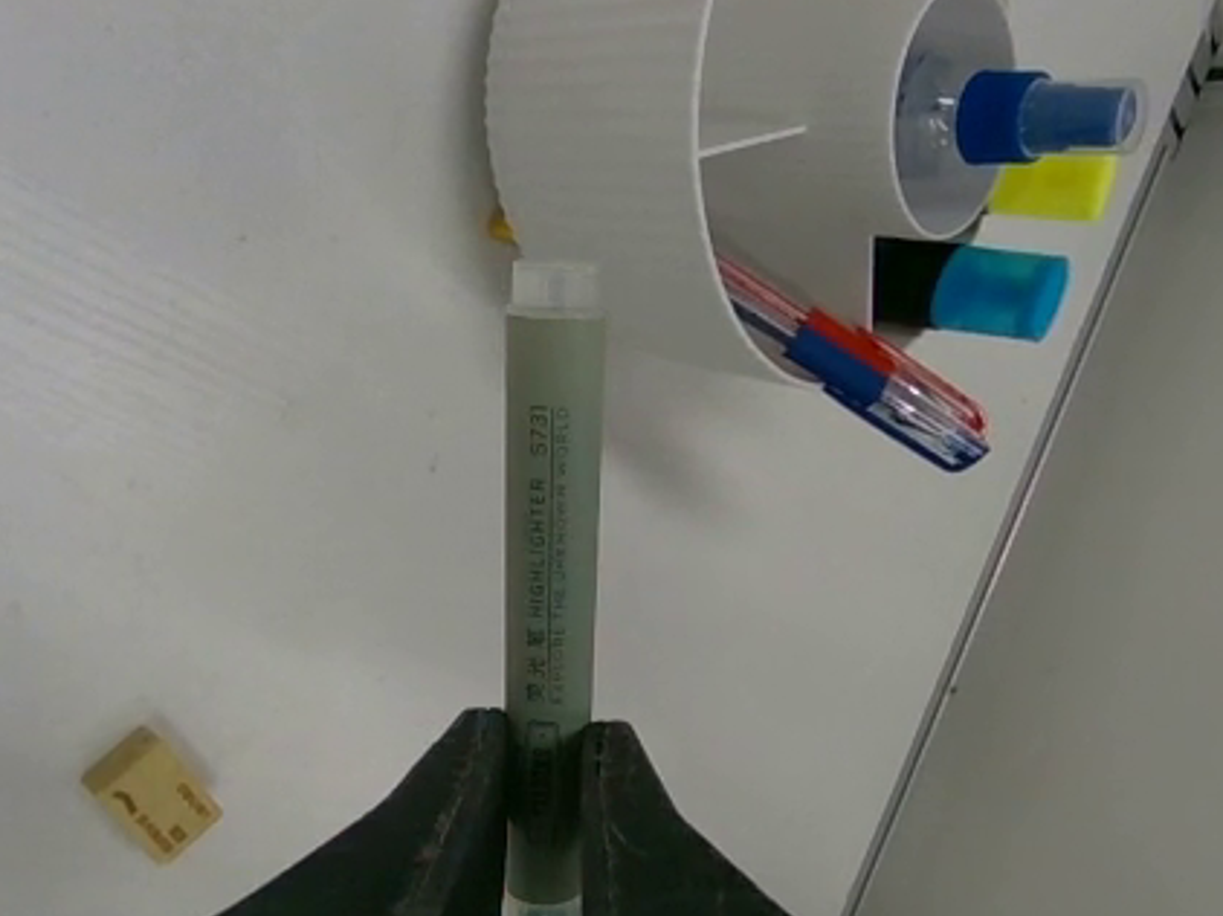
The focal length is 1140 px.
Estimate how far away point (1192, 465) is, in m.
0.71
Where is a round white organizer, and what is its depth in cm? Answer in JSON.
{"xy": [694, 47], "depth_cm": 24.7}
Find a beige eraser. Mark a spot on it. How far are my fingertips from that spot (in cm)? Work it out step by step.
Where the fingertips would meet: pixel (540, 738), depth ≈ 14.9 cm
Beige eraser: pixel (140, 781), depth ≈ 29.5 cm
Ahead = object depth − fingertip depth = 29.5 − 14.9 = 14.6 cm
Right of the fingertips ≈ -11.0 cm
Down from the fingertips ≈ 2.8 cm
Straight-line distance = √(ahead² + right² + down²) = √(14.6² + (-11.0)² + 2.8²) = 18.5 cm
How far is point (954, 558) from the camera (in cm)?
62.3
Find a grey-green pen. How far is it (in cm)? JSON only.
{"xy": [552, 329], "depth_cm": 12.7}
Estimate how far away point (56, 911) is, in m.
0.30
